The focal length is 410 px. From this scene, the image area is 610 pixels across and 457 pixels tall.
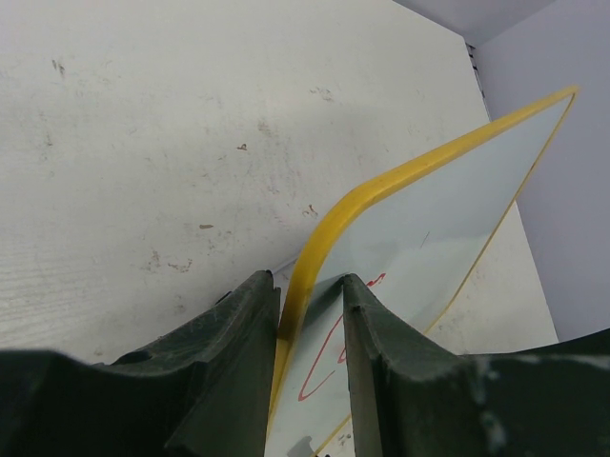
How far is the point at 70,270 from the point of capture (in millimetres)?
274

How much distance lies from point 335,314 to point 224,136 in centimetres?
27.1

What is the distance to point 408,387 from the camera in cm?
4.1

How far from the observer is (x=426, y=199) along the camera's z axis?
170mm

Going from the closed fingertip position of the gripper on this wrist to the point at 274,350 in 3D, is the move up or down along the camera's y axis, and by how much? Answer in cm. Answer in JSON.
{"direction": "down", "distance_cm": 2.2}

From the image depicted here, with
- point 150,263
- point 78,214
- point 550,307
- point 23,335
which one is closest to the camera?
point 23,335

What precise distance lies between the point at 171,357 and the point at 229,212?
0.982 ft

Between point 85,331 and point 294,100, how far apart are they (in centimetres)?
31.4

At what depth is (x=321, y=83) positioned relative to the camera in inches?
19.79

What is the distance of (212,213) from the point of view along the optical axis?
0.356 meters

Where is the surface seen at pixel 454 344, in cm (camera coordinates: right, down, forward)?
(20.2, 15.7, 54.7)

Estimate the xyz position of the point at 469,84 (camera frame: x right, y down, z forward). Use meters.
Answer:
(0.335, -0.294, 0.826)

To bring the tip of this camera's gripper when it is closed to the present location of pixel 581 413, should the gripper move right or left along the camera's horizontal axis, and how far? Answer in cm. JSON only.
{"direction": "right", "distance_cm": 1.9}

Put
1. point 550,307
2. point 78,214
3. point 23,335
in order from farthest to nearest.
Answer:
point 550,307, point 78,214, point 23,335

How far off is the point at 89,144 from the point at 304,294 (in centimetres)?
25.2

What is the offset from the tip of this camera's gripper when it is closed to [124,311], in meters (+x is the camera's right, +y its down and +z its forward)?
(-0.126, 0.039, 0.140)

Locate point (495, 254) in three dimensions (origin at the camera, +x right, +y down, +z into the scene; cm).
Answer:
(33.1, 4.6, 70.2)

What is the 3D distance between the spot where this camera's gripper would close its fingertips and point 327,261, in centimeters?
2.9

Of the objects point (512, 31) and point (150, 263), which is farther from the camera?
point (512, 31)

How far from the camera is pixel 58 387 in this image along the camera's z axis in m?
0.035

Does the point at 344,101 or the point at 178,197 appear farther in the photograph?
the point at 344,101

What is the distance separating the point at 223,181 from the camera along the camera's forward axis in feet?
1.222

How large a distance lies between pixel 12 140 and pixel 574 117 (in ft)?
3.059

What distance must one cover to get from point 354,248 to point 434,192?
0.193 ft

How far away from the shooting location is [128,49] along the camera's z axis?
34.4 cm

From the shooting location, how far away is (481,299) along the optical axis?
2.070ft

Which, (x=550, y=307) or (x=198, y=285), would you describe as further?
(x=550, y=307)
